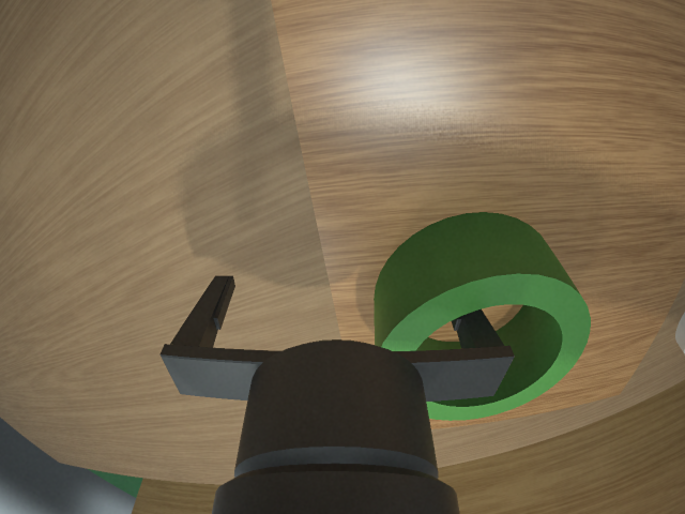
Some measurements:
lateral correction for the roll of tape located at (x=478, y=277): right
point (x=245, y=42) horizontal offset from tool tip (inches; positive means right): -1.5
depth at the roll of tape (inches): 4.9
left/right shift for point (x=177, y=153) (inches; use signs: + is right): -3.0
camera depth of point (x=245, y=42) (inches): 4.9
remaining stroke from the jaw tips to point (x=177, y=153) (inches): 1.0
